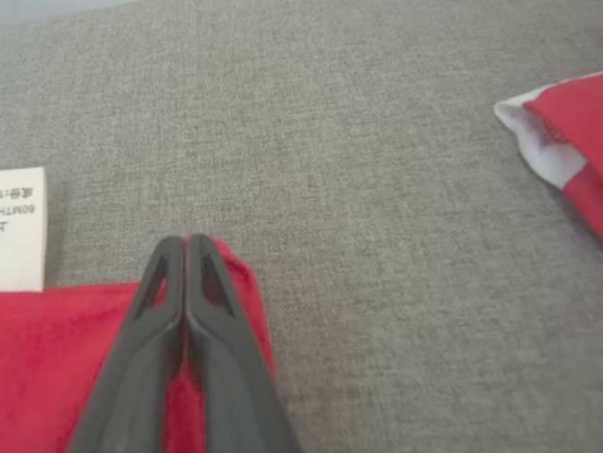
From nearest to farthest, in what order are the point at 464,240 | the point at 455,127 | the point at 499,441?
the point at 499,441 < the point at 464,240 < the point at 455,127

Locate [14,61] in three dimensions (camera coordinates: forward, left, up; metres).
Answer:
(0.173, 0.124, 0.073)

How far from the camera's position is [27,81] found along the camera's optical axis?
0.16 metres

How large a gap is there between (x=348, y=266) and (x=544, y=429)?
0.05 metres

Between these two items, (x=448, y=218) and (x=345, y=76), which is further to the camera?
(x=345, y=76)

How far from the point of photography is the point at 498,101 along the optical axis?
150 millimetres

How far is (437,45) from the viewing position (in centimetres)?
16.7

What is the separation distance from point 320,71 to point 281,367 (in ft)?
0.34

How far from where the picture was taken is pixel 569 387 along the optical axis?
0.340 feet

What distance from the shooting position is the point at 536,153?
134mm

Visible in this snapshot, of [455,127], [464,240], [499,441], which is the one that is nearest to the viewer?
[499,441]

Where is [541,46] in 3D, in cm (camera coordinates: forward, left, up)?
(16.6, -7.7, 5.9)

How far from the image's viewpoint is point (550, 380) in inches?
4.11

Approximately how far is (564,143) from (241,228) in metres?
0.09

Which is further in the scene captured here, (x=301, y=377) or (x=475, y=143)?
(x=475, y=143)

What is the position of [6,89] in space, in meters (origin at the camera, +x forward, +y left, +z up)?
(0.161, 0.119, 0.057)

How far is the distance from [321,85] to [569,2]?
0.10 metres

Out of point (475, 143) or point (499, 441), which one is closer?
point (499, 441)

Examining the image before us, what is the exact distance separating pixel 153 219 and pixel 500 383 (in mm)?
93

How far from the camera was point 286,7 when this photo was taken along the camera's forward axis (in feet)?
0.61

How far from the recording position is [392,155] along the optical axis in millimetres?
138

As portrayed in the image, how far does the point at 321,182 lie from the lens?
5.21 inches

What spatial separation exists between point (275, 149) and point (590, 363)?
3.64 inches
